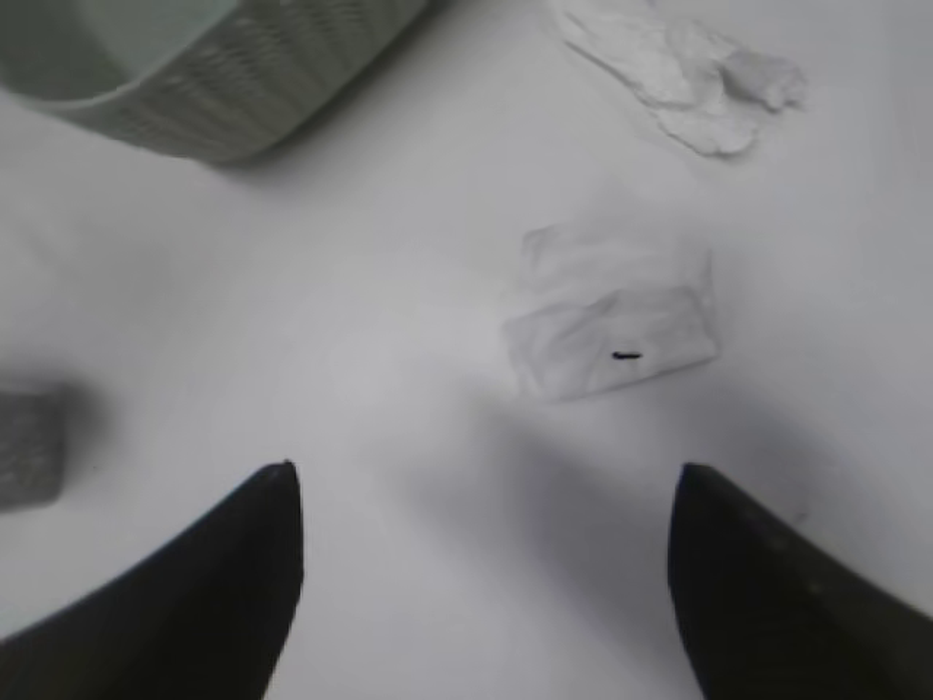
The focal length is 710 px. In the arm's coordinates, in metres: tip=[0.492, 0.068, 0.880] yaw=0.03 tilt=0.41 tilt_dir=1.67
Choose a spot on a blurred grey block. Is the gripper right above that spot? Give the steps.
Blurred grey block: pixel (28, 445)
Spot straight below the gripper: (489, 448)
Offset right in the image ≈ -0.147 m
Offset up in the image ≈ 0.000 m
Image right, in the arm's axes = (cos(yaw), sin(yaw)) = (cos(0.03), sin(0.03)) = (1.000, 0.030)
Image up, in the arm's axes = (-sin(yaw), cos(yaw)) = (-0.030, 1.000)
Move = offset right × image right + offset up × image up = -0.147 × (1.000, 0.030) + 0.000 × (-0.030, 1.000) = (-0.147, -0.004) m
New position = tip + move = (0.492, 0.068) + (-0.147, -0.004) = (0.345, 0.064) m
Length of the move = √((-0.147)² + (-0.004)²) = 0.147 m
Lined up (within 0.02 m)? 0.147 ≥ 0.02, so no
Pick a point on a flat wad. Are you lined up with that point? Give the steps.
Flat wad: pixel (613, 314)
Spot straight below the gripper: (489, 448)
Offset right in the image ≈ 0.039 m
Offset up in the image ≈ 0.043 m
Image right, in the arm's axes = (cos(yaw), sin(yaw)) = (cos(0.03), sin(0.03)) = (1.000, 0.030)
Image up, in the arm's axes = (-sin(yaw), cos(yaw)) = (-0.030, 1.000)
Move = offset right × image right + offset up × image up = 0.039 × (1.000, 0.030) + 0.043 × (-0.030, 1.000) = (0.038, 0.044) m
New position = tip + move = (0.492, 0.068) + (0.038, 0.044) = (0.530, 0.112) m
Length of the move = √(0.038² + 0.044²) = 0.058 m
Lined up (within 0.02 m)? 0.058 ≥ 0.02, so no
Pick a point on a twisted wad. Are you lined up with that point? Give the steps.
Twisted wad: pixel (682, 75)
Spot straight below the gripper: (489, 448)
Offset right in the image ≈ 0.063 m
Offset up in the image ≈ 0.123 m
Image right, in the arm's axes = (cos(yaw), sin(yaw)) = (cos(0.03), sin(0.03)) = (1.000, 0.030)
Image up, in the arm's axes = (-sin(yaw), cos(yaw)) = (-0.030, 1.000)
Move = offset right × image right + offset up × image up = 0.063 × (1.000, 0.030) + 0.123 × (-0.030, 1.000) = (0.059, 0.125) m
New position = tip + move = (0.492, 0.068) + (0.059, 0.125) = (0.551, 0.193) m
Length of the move = √(0.059² + 0.125²) = 0.138 m
Lined up (within 0.02 m)? 0.138 ≥ 0.02, so no
